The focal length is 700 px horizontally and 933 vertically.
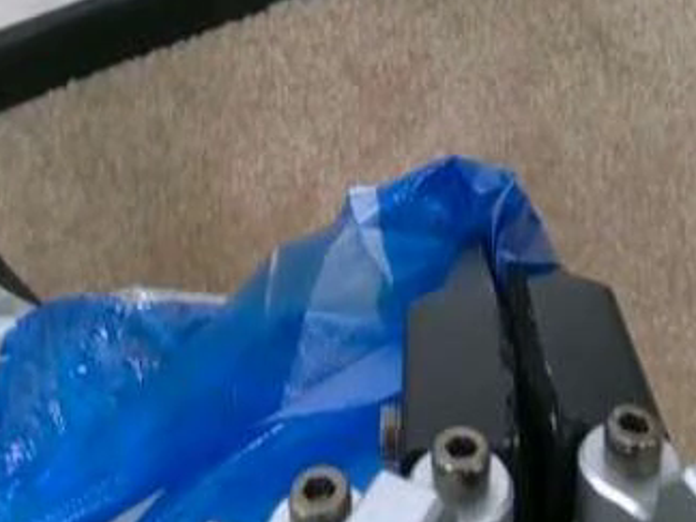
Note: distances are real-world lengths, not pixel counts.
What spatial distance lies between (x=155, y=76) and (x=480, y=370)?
0.477 metres

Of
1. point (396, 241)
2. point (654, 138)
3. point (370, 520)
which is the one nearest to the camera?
point (370, 520)

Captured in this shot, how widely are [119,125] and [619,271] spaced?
14.19 inches

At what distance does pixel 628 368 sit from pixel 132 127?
1.560 ft

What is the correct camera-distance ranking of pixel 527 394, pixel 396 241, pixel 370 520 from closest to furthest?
pixel 370 520
pixel 527 394
pixel 396 241

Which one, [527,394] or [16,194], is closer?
[527,394]

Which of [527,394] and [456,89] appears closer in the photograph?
[527,394]

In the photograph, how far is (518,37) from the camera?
0.501 metres

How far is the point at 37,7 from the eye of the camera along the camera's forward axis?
1.660 ft

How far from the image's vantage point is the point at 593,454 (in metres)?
0.086

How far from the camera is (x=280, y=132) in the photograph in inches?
19.82

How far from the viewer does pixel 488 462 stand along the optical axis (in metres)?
0.084

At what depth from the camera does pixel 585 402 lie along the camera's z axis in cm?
9.2

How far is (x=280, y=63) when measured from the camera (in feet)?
1.708

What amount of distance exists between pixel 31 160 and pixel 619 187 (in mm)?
418

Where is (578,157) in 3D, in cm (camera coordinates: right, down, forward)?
(15.8, -5.3, 46.3)

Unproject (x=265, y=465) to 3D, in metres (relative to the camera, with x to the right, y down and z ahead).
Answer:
(-0.014, 0.026, 0.119)

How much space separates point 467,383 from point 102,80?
1.634 ft

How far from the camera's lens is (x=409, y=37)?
0.513 meters

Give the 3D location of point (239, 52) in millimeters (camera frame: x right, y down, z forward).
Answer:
(-79, -116, 529)

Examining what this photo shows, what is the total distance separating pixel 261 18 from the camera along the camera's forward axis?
535mm

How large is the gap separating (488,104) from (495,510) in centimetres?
42.7

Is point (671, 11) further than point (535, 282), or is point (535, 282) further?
point (671, 11)
